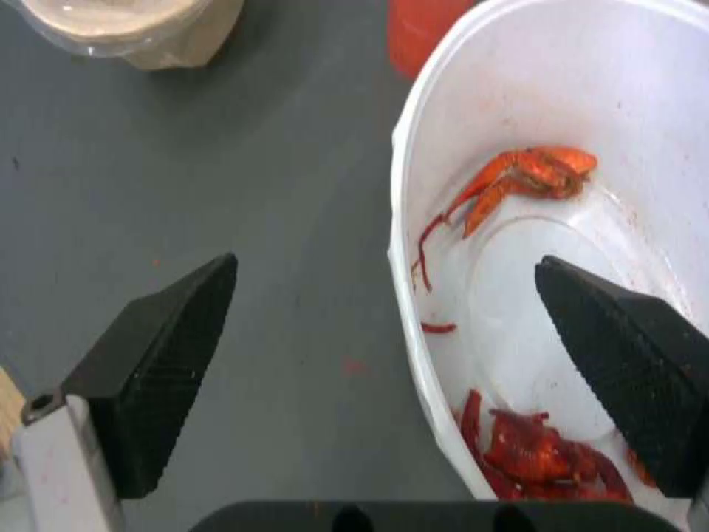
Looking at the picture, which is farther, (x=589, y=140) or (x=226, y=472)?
(x=589, y=140)

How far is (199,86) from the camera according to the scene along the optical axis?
271 mm

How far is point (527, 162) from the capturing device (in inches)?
9.22

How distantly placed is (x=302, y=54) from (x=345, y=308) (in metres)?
0.165

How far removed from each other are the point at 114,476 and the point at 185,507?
5.18 inches

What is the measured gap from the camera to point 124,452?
69 mm

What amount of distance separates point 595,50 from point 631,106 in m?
0.039

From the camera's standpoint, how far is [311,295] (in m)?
0.223

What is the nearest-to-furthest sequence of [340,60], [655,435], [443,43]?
[655,435]
[443,43]
[340,60]

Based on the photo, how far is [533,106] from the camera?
8.89 inches

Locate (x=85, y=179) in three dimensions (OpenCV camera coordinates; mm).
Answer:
(-180, -42, 239)

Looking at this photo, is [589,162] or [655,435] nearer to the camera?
[655,435]

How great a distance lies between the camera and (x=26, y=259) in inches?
8.59

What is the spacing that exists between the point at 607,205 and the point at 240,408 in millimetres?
261

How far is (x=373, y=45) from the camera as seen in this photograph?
0.296 m

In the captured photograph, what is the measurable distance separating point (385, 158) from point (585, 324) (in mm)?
181

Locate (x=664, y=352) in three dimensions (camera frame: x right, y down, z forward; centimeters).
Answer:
(6.5, 1.4, 7.5)

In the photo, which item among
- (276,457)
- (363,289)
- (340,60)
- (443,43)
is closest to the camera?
(443,43)

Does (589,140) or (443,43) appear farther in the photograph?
(589,140)

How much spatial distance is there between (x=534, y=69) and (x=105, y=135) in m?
0.284

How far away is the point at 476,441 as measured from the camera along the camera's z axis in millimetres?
195

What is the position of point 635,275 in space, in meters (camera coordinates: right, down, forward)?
(0.188, 0.006, 0.238)

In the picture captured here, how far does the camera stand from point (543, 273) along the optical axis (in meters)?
0.117
